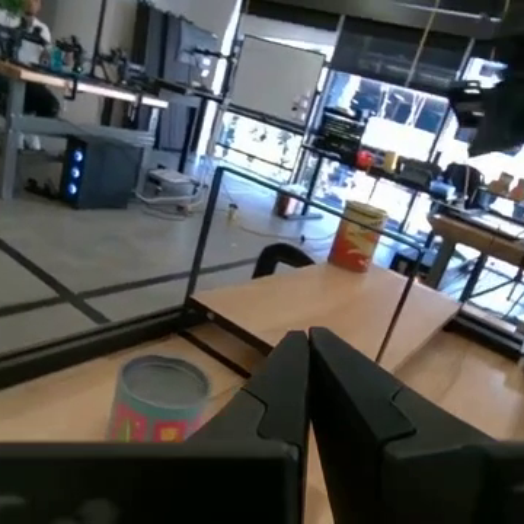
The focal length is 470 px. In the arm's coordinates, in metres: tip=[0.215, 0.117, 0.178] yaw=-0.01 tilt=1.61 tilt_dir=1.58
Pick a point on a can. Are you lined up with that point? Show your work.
Can: at (159, 396)
Where the gripper would land if it went straight down: below the image
Error right in the image ~ -0.040 m
Error up in the image ~ 0.177 m
Image right, in the arm's axes = (cos(yaw), sin(yaw)) = (cos(-0.01), sin(-0.01)) = (1.000, -0.010)
Image up, in the arm's axes = (-sin(yaw), cos(yaw)) = (0.010, 1.000)
Move = error right * image right + error up * image up = -0.040 * (1.000, -0.010) + 0.177 * (0.010, 1.000) = (-0.038, 0.177) m
Target = tip + move = (0.215, 0.117) + (-0.038, 0.177) = (0.177, 0.294) m
Distance to move = sqrt((-0.038)**2 + 0.177**2) = 0.181 m
Lined up (within 0.02 m)? 0.181 >= 0.02, so no
